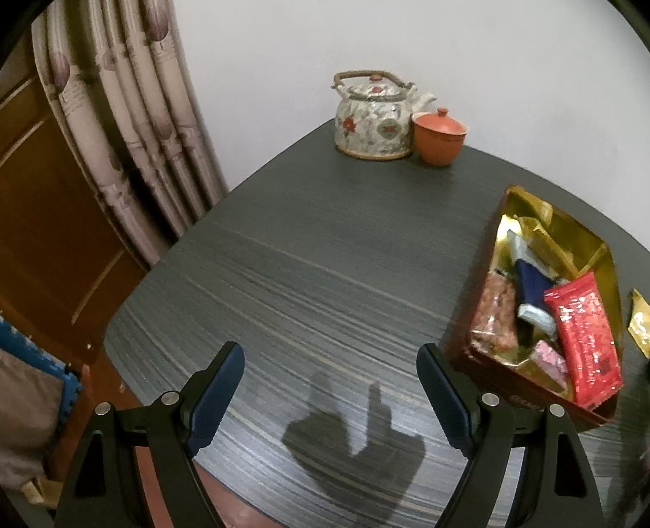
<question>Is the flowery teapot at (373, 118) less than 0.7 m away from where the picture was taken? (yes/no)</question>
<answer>yes</answer>
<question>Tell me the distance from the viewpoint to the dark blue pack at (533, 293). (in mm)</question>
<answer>171</answer>
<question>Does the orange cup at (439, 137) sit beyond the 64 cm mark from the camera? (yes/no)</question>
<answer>no</answer>
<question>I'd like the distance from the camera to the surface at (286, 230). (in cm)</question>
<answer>29.6</answer>
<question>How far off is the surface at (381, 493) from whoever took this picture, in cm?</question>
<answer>12.5</answer>
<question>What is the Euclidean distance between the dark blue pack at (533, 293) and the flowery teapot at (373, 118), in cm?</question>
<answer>31.1</answer>
